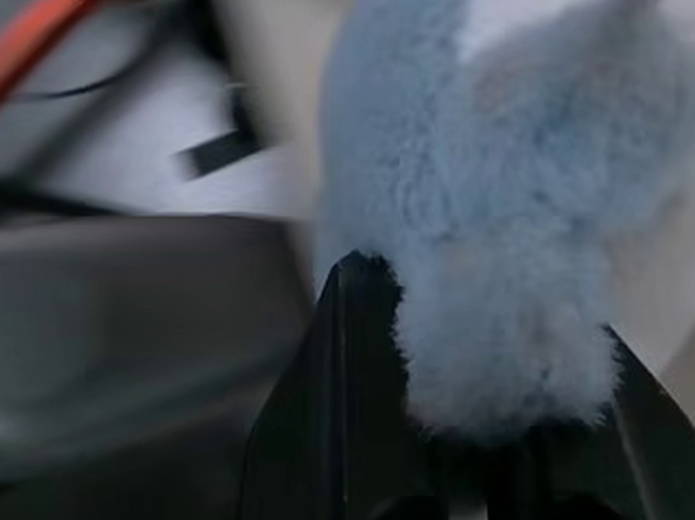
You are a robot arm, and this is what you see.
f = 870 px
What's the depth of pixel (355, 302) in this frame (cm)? Looks like 7.3 centimeters.
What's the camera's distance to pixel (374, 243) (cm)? 7.7 centimeters.
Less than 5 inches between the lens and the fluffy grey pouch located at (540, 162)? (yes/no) Yes
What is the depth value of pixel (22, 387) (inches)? Its depth is about 11.4 inches.
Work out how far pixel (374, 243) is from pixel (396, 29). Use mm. About 21 millimeters apart.
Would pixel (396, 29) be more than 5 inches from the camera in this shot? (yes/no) No
